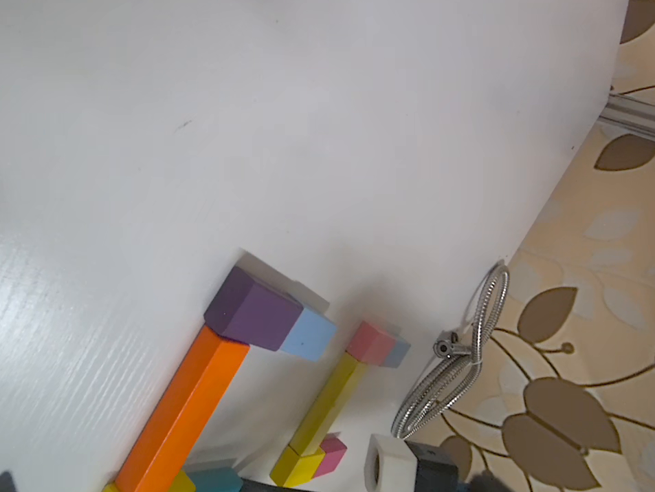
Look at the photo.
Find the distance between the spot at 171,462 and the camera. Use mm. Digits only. 227
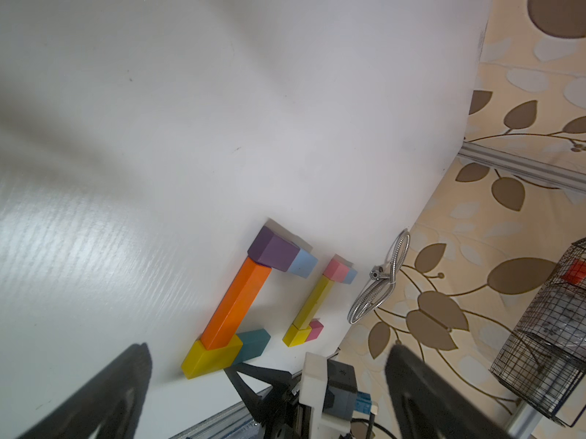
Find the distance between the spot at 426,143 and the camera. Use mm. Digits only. 488
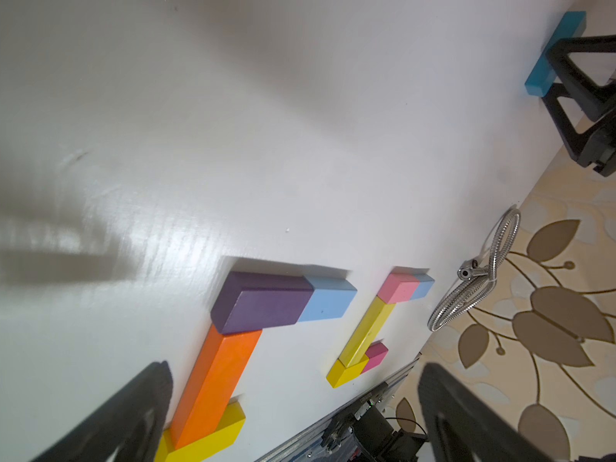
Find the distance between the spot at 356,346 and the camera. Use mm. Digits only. 299
